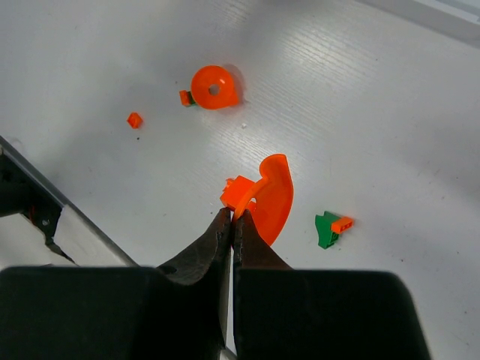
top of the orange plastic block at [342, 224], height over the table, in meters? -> 0.024m
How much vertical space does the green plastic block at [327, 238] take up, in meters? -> 0.020m
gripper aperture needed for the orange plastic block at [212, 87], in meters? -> 0.048m
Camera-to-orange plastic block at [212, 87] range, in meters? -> 0.330m
